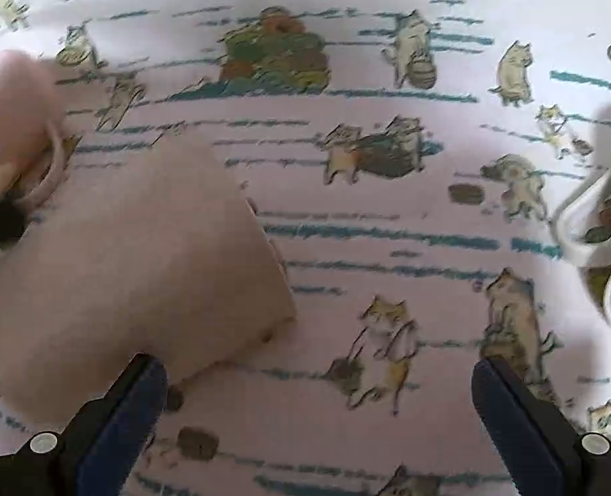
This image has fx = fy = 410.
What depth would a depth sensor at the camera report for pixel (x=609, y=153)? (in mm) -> Approximately 185 mm.
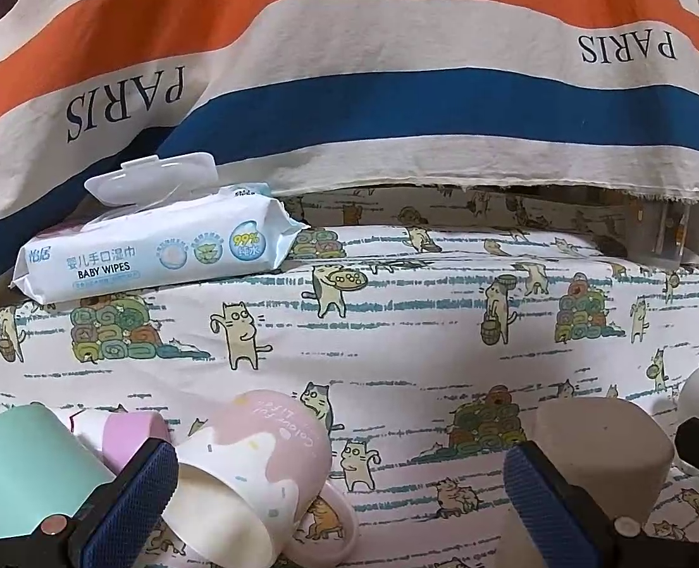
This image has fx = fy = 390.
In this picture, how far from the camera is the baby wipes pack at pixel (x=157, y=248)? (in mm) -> About 228 mm.
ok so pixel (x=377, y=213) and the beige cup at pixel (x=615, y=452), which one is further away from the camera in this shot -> Pixel (x=377, y=213) lies farther out.
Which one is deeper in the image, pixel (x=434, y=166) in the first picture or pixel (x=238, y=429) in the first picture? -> Looks like pixel (x=434, y=166) in the first picture.
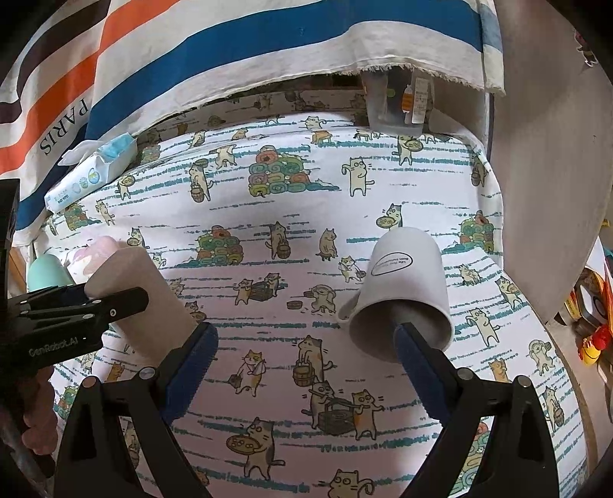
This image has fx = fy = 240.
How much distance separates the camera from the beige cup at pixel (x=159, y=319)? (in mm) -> About 163 mm.
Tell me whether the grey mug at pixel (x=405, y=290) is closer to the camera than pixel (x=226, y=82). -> Yes
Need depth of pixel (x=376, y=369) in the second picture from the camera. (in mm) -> 282 mm, roughly.
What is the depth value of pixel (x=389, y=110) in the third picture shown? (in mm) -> That's 222 mm.
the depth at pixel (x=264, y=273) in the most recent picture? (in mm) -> That's 291 mm.
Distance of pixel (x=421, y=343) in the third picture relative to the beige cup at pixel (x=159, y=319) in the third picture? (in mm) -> My estimate is 187 mm.
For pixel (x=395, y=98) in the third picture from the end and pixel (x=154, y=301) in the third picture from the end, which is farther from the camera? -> Pixel (x=395, y=98) in the third picture from the end is deeper.
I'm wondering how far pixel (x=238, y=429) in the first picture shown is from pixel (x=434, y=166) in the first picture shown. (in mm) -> About 149 mm apart.
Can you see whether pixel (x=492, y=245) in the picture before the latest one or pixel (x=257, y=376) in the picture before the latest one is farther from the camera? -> It's pixel (x=492, y=245) in the picture before the latest one.
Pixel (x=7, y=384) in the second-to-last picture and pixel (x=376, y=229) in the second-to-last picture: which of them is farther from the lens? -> It's pixel (x=376, y=229) in the second-to-last picture.
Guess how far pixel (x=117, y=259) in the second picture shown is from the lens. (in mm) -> About 221 mm.
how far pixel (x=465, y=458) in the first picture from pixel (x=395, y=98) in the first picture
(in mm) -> About 193 mm, straight-line.
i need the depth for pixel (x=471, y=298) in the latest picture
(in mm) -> Maybe 225 mm.
